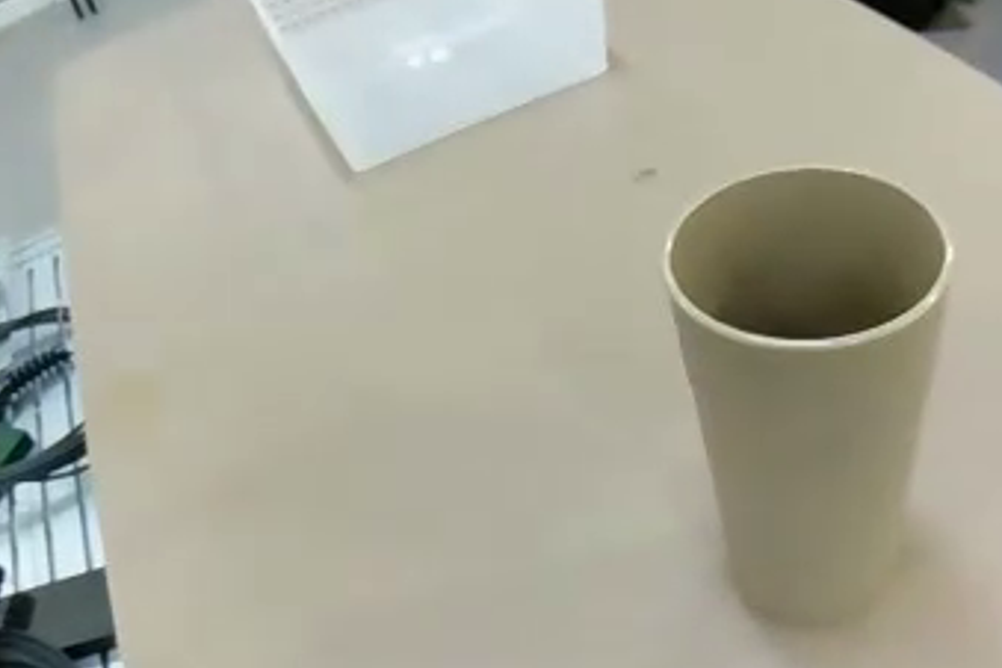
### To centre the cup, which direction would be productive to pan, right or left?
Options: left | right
right

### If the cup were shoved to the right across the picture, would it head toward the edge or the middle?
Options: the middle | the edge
the edge

